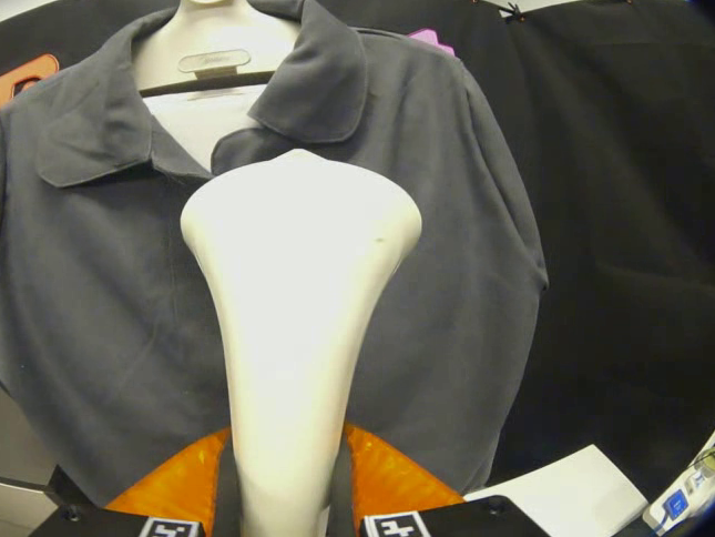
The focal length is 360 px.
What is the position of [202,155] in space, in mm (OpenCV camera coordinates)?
(-98, -86, 212)

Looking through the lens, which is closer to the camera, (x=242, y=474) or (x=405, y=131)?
(x=242, y=474)

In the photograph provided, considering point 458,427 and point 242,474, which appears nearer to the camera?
point 242,474

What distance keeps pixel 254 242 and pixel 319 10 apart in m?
0.239

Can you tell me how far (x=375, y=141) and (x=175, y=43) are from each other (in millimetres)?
184

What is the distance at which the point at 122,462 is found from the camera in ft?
0.718

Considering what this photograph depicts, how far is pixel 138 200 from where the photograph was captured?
0.201 metres

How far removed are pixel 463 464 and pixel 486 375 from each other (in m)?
0.120

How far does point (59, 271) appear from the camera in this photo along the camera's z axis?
193 millimetres

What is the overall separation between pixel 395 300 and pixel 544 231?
1.050m

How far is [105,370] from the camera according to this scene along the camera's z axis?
0.210 m

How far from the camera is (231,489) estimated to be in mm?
82

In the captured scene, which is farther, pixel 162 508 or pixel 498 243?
pixel 498 243

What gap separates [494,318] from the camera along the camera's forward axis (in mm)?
274

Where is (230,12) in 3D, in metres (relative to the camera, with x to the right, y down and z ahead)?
(-0.091, -0.251, 0.219)

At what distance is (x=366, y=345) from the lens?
0.868 feet

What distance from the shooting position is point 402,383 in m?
0.278

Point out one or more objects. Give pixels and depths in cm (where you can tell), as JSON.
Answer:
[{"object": "garment steamer", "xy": [293, 308], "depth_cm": 11.6}, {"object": "grey collared shirt", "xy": [99, 287], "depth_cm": 20.4}, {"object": "pale hanger", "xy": [210, 31]}]
